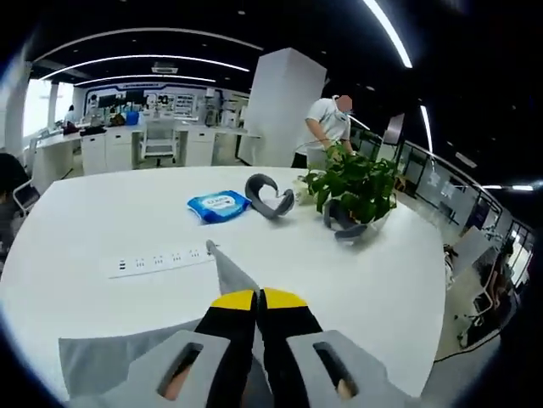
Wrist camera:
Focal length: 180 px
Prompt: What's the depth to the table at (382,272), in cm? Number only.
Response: 43.7

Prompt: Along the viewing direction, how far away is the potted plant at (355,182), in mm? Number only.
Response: 554

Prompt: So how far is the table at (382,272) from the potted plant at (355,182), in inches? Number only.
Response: 12.2

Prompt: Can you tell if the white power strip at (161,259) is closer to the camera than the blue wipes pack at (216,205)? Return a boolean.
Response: True

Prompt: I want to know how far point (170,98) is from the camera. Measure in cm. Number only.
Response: 440.1

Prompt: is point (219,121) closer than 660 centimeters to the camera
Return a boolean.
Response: True

